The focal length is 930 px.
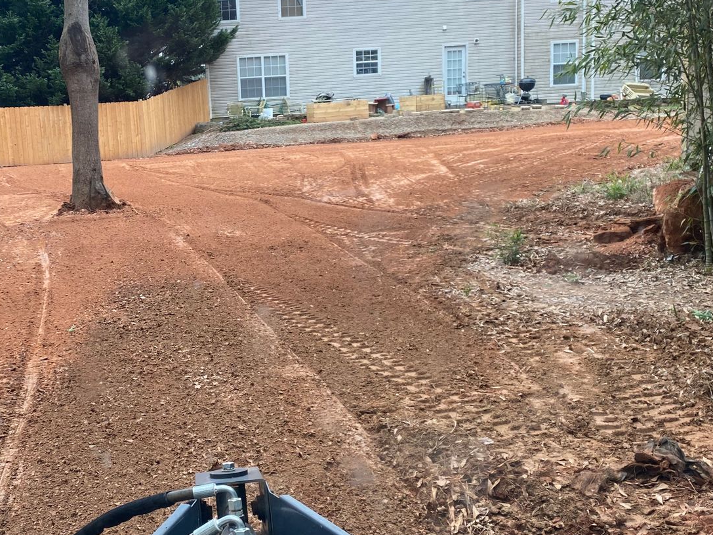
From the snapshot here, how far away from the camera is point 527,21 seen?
30.6 m

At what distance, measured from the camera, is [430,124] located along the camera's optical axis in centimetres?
2536

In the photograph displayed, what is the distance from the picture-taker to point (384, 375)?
6.16 metres

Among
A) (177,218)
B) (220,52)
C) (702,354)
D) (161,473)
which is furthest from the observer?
(220,52)

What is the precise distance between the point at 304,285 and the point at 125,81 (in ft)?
64.0

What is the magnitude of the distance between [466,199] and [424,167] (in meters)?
2.99

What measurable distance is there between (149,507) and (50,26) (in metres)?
25.7

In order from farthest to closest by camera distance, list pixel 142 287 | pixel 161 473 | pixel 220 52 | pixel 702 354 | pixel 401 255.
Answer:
pixel 220 52
pixel 401 255
pixel 142 287
pixel 702 354
pixel 161 473

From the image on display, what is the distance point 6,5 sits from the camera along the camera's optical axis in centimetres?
2534

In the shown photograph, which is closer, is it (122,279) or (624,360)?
(624,360)

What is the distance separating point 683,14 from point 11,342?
5.92 metres

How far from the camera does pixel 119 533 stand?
4252 millimetres

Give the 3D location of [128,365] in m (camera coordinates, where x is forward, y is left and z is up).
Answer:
(6.34, 1.59, -0.68)

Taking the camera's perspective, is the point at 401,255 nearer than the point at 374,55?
Yes

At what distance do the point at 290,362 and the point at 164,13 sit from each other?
21.9 m

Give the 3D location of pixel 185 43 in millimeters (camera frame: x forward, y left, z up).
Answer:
(27415, 5059, 6621)

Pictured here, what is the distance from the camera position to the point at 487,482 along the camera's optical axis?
471 centimetres

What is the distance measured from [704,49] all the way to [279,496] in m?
6.86

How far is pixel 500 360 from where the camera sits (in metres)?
6.40

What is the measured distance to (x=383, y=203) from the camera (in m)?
12.9

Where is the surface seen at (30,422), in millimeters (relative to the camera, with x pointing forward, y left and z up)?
(5520, 2000, -951)

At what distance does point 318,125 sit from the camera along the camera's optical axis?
26533 mm

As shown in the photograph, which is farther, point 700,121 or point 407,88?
point 407,88
